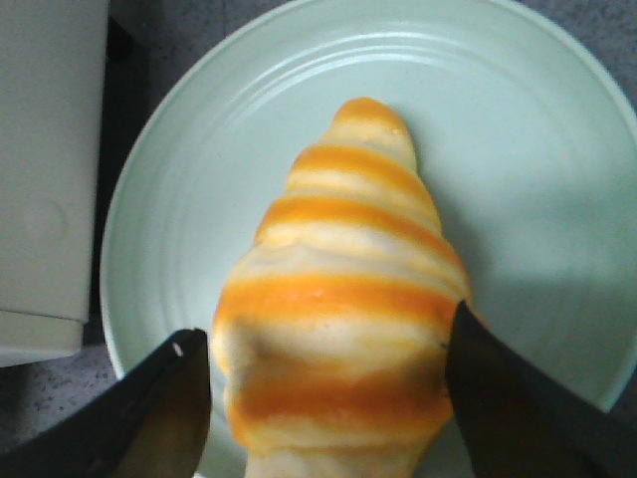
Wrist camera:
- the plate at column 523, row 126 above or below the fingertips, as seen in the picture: above
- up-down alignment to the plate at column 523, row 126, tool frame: up: 4.2 cm
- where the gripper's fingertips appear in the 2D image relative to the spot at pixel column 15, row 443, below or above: above
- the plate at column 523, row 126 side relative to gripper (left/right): right
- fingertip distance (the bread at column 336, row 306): 1.4 cm
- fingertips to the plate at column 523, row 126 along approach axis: 8.1 cm
